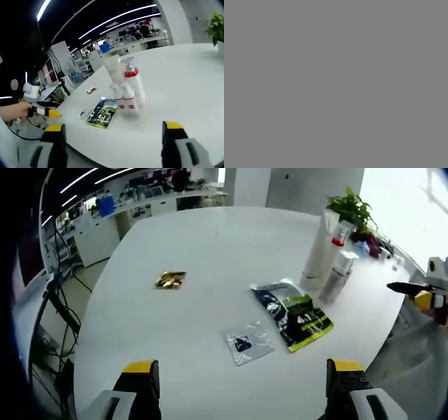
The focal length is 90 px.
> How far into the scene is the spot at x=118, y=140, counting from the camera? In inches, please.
8.0
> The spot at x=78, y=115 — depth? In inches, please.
14.9
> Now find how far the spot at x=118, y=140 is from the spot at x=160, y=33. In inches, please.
201.7
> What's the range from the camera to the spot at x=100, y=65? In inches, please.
116.0
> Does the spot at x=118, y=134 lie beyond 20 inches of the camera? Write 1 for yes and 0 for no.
0
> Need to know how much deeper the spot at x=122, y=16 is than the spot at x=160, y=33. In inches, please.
29.7
